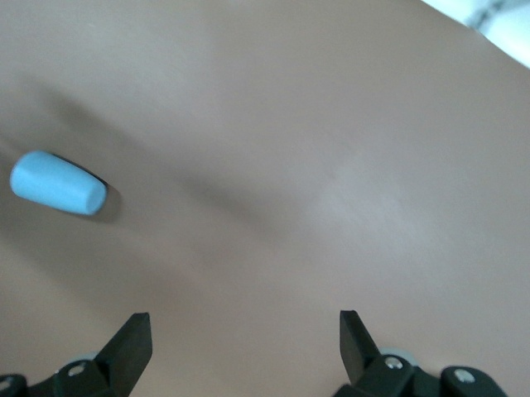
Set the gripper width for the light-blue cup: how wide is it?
about 0.071 meters
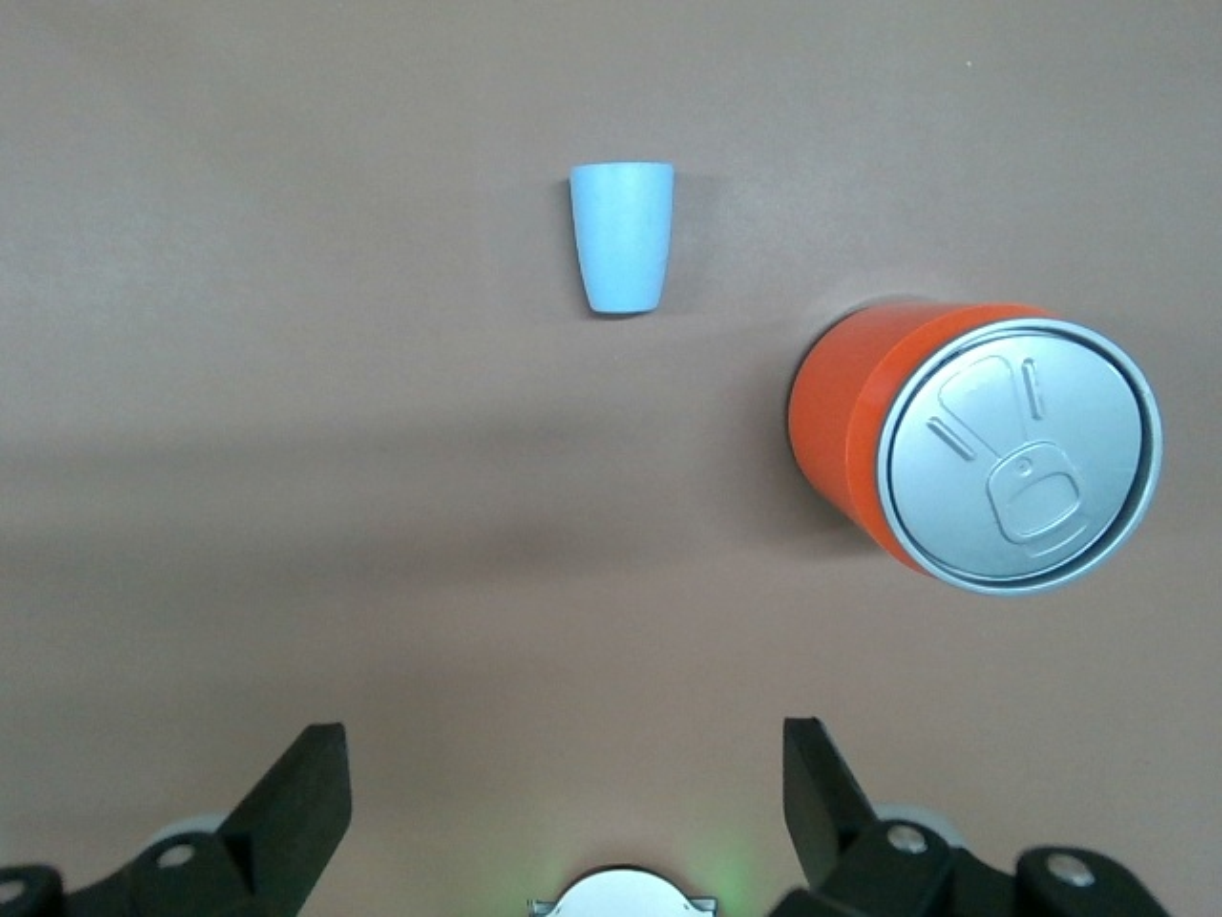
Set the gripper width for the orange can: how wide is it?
about 0.236 meters
